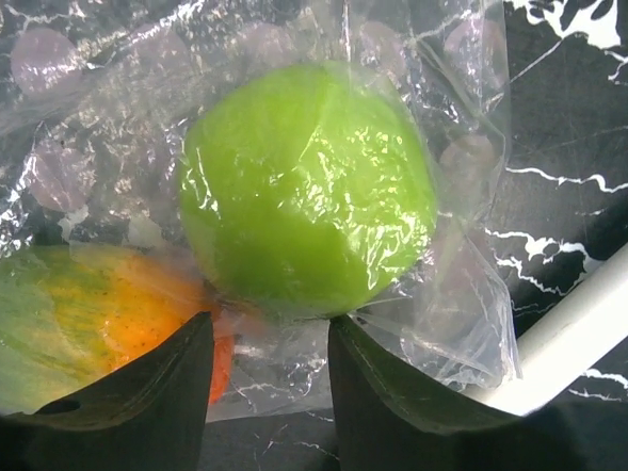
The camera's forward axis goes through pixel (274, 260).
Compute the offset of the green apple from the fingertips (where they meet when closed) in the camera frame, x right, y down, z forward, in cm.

(1.0, -3.2, -3.8)

